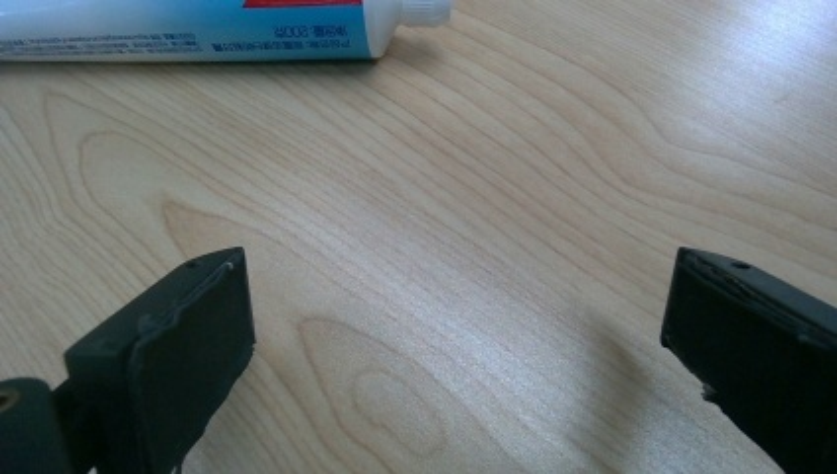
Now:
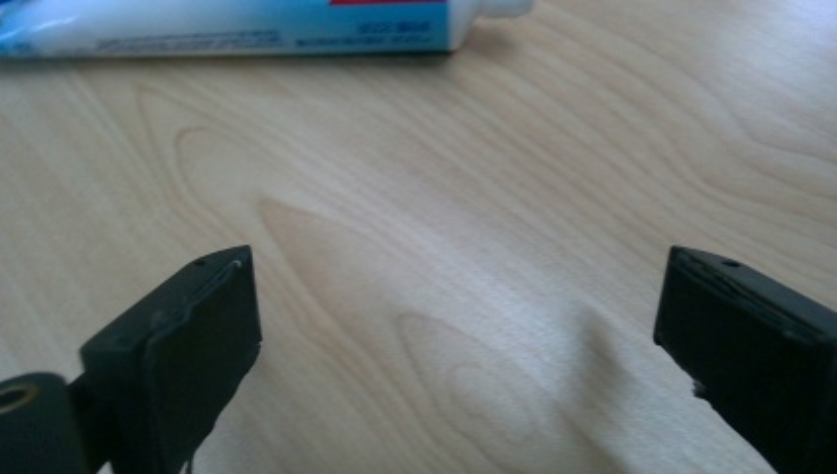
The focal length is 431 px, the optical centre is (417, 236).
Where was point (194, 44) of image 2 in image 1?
[105, 47]
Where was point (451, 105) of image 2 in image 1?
[371, 110]
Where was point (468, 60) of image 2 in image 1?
[392, 68]
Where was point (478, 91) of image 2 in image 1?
[400, 97]
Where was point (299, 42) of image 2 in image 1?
[215, 46]
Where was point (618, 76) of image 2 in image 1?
[539, 83]
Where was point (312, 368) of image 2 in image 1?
hidden
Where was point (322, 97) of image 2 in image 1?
[241, 102]
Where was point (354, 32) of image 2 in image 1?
[270, 36]
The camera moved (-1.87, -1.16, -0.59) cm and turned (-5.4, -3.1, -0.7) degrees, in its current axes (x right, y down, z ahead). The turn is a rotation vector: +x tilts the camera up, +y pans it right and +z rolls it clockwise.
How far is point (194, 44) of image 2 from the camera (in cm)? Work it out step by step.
Same point in image 1: (105, 47)
Lens distortion: small
Corrected for the turn = (105, 47) rotated by (5.4, 3.1, 0.7) degrees = (128, 1)
Shift in x = 128 - 194 = -66 px
Pixels from centre = 128 - 417 = -289 px
Depth = (focal length · move right - pixels from centre · move ahead) / shift = (431 · (-1.87) - (-289) · (-0.59)) / (-66) = (-805.97 - 170.51) / (-66) = -976.48 / (-66) = 14.8 cm
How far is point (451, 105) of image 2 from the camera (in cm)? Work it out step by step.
Same point in image 1: (371, 110)
Lens distortion: small
Corrected for the turn = (371, 110) rotated by (5.4, 3.1, 0.7) degrees = (395, 65)
Shift in x = 395 - 451 = -56 px
Pixels from centre = 395 - 417 = -22 px
Depth = (focal length · move right - pixels from centre · move ahead) / shift = (431 · (-1.87) - (-22) · (-0.59)) / (-56) = (-805.97 - 12.98) / (-56) = -818.95 / (-56) = 14.6 cm
